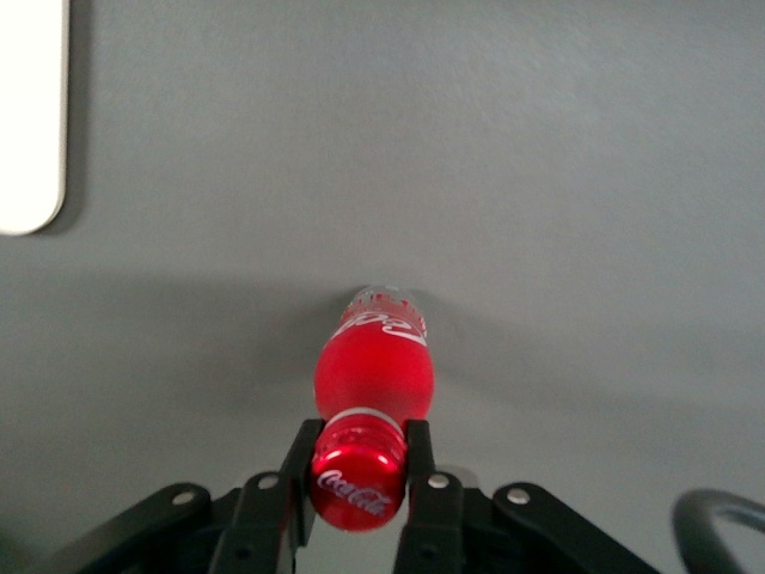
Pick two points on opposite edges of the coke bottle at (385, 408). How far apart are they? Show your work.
Real span: about 3.8 cm
Opposite edges: (317, 406), (427, 410)
Span in pixels = sqrt((427 - 317)^2 + (410 - 406)^2) = 110 px
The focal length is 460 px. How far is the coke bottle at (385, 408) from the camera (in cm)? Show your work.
Distance from the camera = focal length * real span / span in pixels = 460 * 3.8 / 110 = 15.9 cm
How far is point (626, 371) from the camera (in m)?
0.34
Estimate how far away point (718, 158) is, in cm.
30.7
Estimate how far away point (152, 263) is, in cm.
32.1
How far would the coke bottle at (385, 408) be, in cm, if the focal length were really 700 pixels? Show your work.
Distance from the camera = focal length * real span / span in pixels = 700 * 3.8 / 110 = 24.2 cm
